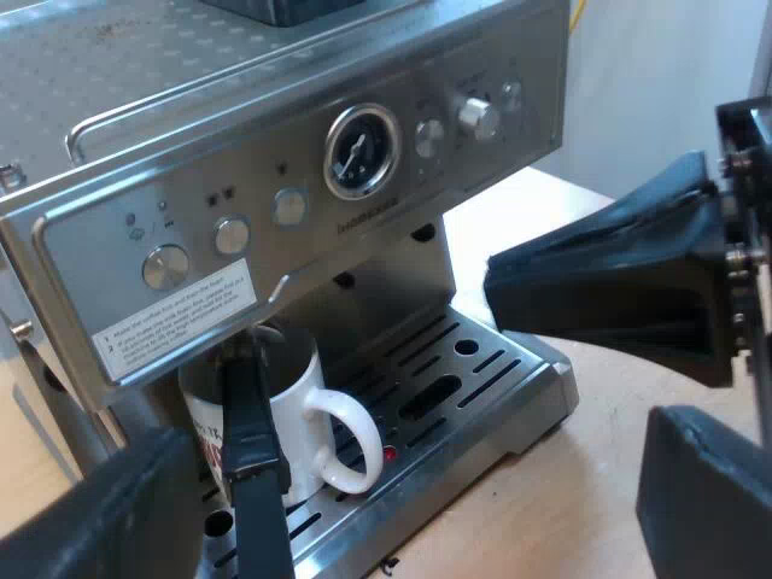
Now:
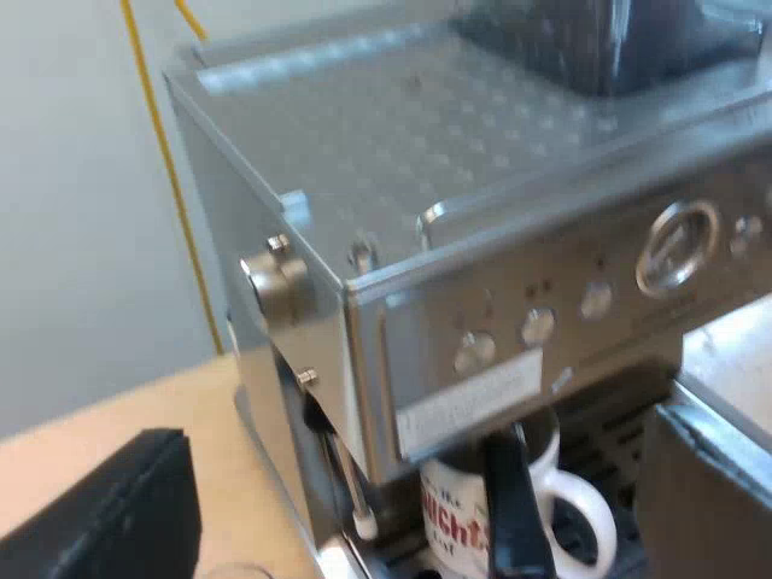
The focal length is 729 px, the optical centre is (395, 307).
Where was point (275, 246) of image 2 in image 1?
out of view
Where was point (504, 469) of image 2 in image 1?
[243, 386]
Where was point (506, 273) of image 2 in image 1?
[176, 182]
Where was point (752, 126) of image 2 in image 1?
[406, 32]
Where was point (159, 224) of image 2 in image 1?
out of view
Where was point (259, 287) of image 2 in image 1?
out of view
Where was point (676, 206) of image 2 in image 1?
[349, 112]
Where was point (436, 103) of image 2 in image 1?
[122, 42]
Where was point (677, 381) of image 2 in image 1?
[452, 305]
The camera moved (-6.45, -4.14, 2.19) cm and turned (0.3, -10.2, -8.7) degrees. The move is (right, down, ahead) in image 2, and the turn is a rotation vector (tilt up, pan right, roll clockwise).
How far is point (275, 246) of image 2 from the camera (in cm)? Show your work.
Same point in image 1: out of view, so can't triangulate
Depth by eye ≈ 29.4 cm
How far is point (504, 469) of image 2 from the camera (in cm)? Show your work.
Same point in image 1: (243, 386)
Lens distortion: small
Corrected for the turn = (243, 386) rotated by (-0.3, 10.2, 8.7) degrees = (364, 374)
Disparity in x = 364 - 504 = -140 px
Pixels from centre = 364 - 395 = -31 px
Depth = (focal length × move right - pixels from centre × move ahead) / disparity = (729 × (-6.45) - (-31) × 2.19) / (-140) = (-4702.05 - (-67.89)) / (-140) = -4634.16 / (-140) = 33.1 cm
